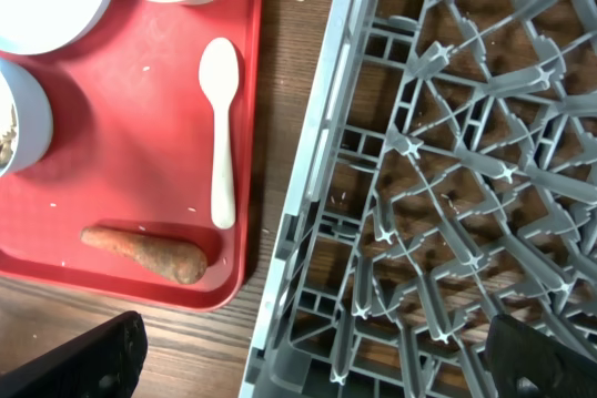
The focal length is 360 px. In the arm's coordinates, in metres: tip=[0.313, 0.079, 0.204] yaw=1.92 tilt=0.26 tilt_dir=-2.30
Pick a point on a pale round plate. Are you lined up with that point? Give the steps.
Pale round plate: pixel (24, 27)
Where the gripper would land: (349, 190)
Offset right in the image ≈ -0.285 m
Offset up in the image ≈ 0.137 m
Image right, in the arm's axes = (cos(yaw), sin(yaw)) = (cos(1.92), sin(1.92)) = (-0.342, 0.940)
Image up, in the arm's axes = (-sin(yaw), cos(yaw)) = (-0.940, -0.342)
Move = offset right · image right + offset up · image up = -0.285 · (-0.342, 0.940) + 0.137 · (-0.940, -0.342) = (-0.031, -0.315) m
Goal = tip + move = (0.313, 0.079) + (-0.031, -0.315) = (0.282, -0.236) m
Length of the move = √((-0.031)² + (-0.315)²) = 0.317 m
Lined up (within 0.02 m)? 0.317 ≥ 0.02, so no
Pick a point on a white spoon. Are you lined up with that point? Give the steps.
White spoon: pixel (220, 61)
Where the gripper would land: (349, 190)
Offset right in the image ≈ -0.106 m
Offset up in the image ≈ 0.104 m
Image right, in the arm's axes = (cos(yaw), sin(yaw)) = (cos(1.92), sin(1.92)) = (-0.342, 0.940)
Image up, in the arm's axes = (-sin(yaw), cos(yaw)) = (-0.940, -0.342)
Move = offset right · image right + offset up · image up = -0.106 · (-0.342, 0.940) + 0.104 · (-0.940, -0.342) = (-0.062, -0.135) m
Goal = tip + move = (0.313, 0.079) + (-0.062, -0.135) = (0.251, -0.056) m
Length of the move = √((-0.062)² + (-0.135)²) = 0.149 m
Lined up (within 0.02 m)? 0.149 ≥ 0.02, so no
